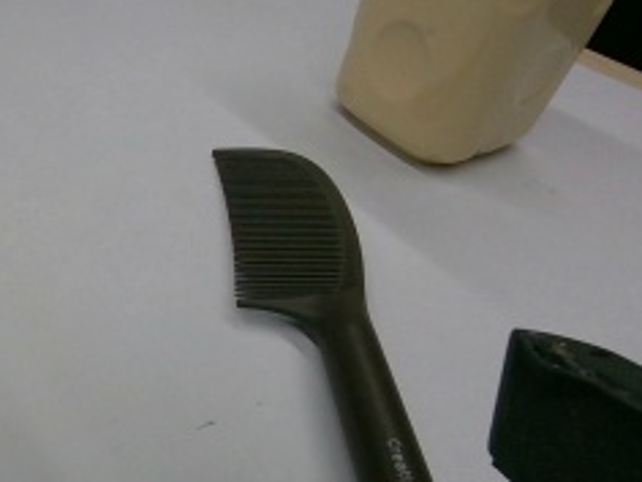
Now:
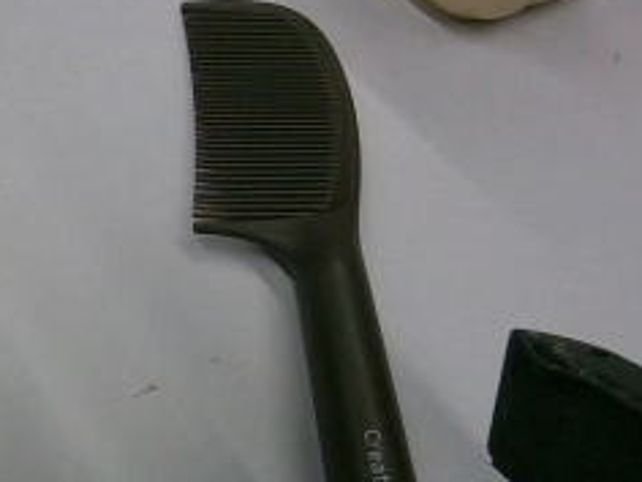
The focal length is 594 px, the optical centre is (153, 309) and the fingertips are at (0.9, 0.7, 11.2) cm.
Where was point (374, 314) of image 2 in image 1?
[385, 362]
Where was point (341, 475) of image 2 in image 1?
[371, 475]
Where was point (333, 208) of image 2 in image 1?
[344, 289]
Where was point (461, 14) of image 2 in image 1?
[427, 159]
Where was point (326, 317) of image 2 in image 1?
[347, 363]
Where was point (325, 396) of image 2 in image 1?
[352, 420]
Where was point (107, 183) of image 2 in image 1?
[165, 274]
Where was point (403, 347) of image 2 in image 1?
[411, 394]
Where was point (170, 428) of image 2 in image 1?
[227, 453]
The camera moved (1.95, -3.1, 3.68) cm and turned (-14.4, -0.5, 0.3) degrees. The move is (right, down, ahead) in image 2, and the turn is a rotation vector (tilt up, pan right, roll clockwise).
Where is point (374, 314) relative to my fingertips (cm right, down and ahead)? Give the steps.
Match in image 1: (385, 362)
Lens distortion: small
Corrected for the turn = (385, 362) rotated by (14.4, 0.5, -0.3) degrees = (393, 210)
Disparity in y = 210 - 314 = -104 px
Pixels from centre = 210 - 309 = -99 px
Depth = (focal length × move down - pixels from centre × move ahead) / disparity = (594 × (-3.1) - (-99) × 3.68) / (-104) = (-1841.4 - (-364.32)) / (-104) = -1477.08 / (-104) = 14.2 cm
Right of the camera = (x - centre x) × depth / focal length = (374 - 153) × 14.2 / 594 = 5.3 cm
Down from the camera = (y - centre y) × depth / focal length = (314 - 309) × 14.2 / 594 = 0.1 cm
Offset = (right, down, depth) - fingertips = (5.3, 0.1, 14.2) - (0.9, 0.7, 11.2) = (4.4, -0.6, 3.0) cm
Would the fingertips close on that exact spot? no
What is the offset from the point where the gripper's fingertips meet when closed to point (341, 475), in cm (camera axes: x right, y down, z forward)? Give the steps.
Match in image 1: (371, 475)
Lens distortion: small
Corrected for the turn = (371, 475) rotated by (14.4, 0.5, -0.3) degrees = (369, 321)
Disparity in y = 321 - 475 = -154 px
Pixels from centre = 321 - 309 = 12 px
Depth = (focal length × move down - pixels from centre × move ahead) / disparity = (594 × (-3.1) - 12 × 3.68) / (-154) = (-1841.4 - 44.16) / (-154) = -1885.56 / (-154) = 12.2 cm
Right of the camera = (x - centre x) × depth / focal length = (341 - 153) × 12.2 / 594 = 3.9 cm
Down from the camera = (y - centre y) × depth / focal length = (475 - 309) × 12.2 / 594 = 3.4 cm
Offset = (right, down, depth) - fingertips = (3.9, 3.4, 12.2) - (0.9, 0.7, 11.2) = (3.0, 2.7, 1.0) cm
Would the fingertips close on that exact spot? no
